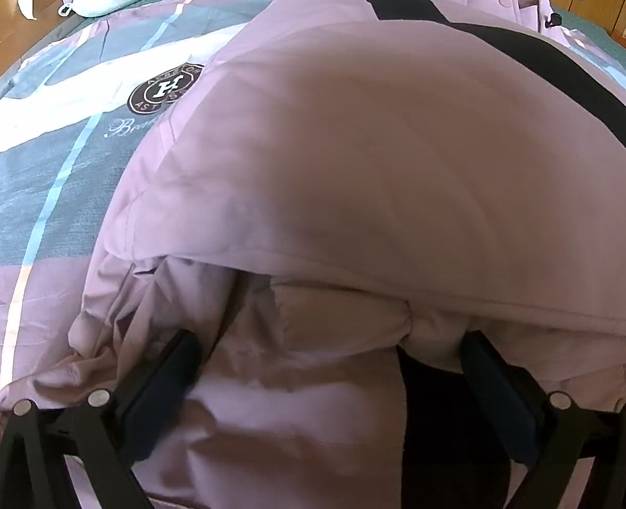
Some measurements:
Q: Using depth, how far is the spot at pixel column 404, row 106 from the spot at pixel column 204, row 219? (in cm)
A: 6.6 centimeters or so.
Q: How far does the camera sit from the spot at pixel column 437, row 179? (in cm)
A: 8.0 centimeters.
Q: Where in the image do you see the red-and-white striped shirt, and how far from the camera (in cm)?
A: There isn't a red-and-white striped shirt in this view.
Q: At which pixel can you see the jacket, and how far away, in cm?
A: column 379, row 183, 8.1 centimeters
